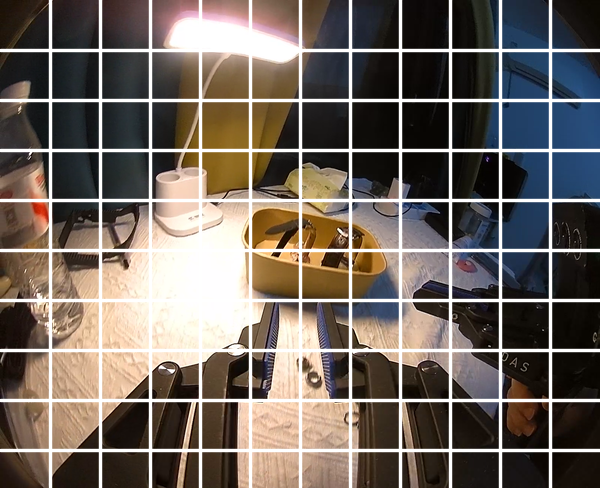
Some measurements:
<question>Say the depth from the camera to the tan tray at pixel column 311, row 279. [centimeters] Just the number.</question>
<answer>23.5</answer>
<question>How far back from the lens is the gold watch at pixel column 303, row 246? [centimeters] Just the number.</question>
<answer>28.0</answer>
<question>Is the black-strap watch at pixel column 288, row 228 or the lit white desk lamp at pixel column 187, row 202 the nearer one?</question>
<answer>black-strap watch</answer>
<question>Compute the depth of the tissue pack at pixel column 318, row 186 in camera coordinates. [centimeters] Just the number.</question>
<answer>44.6</answer>
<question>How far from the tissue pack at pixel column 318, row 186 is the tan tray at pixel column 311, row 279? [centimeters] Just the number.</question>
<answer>26.2</answer>
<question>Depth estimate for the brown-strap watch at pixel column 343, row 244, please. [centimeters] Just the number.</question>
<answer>26.0</answer>
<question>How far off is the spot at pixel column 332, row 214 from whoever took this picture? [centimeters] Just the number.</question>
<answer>47.5</answer>
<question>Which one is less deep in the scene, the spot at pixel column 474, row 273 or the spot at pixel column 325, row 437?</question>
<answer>spot at pixel column 325, row 437</answer>
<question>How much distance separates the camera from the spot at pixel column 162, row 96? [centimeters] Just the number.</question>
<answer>28.5</answer>
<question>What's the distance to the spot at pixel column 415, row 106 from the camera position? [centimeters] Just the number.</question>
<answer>86.9</answer>
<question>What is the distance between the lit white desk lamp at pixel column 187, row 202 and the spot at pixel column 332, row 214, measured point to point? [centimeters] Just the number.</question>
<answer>28.5</answer>
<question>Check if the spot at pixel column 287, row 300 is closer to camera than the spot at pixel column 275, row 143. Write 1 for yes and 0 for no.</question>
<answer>1</answer>
